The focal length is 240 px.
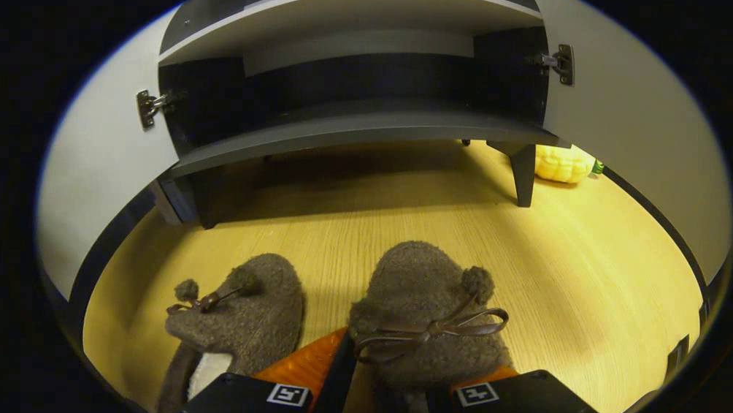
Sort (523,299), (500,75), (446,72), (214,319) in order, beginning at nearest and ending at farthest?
(214,319)
(523,299)
(500,75)
(446,72)

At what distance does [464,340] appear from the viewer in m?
0.09

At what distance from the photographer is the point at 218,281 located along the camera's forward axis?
21.3cm

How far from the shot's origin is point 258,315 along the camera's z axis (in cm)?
12.1

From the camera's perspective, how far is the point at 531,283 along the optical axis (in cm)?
16.6

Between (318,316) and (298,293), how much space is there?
0.03 m

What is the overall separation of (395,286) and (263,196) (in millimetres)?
303

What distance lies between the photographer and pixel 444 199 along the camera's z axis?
295mm

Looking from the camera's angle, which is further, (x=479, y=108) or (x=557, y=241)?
(x=479, y=108)

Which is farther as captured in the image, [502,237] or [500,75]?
[500,75]

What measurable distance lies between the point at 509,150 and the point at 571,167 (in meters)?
0.17

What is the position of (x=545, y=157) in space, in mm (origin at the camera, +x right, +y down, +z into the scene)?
(285, -100, 287)

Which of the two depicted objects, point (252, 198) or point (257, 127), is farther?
point (252, 198)

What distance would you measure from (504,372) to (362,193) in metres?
0.29

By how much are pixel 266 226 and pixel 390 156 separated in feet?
0.86

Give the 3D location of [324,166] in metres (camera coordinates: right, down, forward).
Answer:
(-0.079, -0.086, 0.427)

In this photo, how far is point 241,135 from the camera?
26.6cm

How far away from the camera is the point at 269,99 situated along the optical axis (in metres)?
0.45

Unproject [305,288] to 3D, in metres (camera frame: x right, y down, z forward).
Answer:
(-0.058, 0.084, 0.199)

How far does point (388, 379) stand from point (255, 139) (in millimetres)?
269

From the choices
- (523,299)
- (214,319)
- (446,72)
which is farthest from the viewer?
(446,72)

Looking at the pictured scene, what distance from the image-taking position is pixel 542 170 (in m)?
0.30

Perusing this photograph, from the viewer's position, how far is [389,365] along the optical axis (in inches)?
3.34
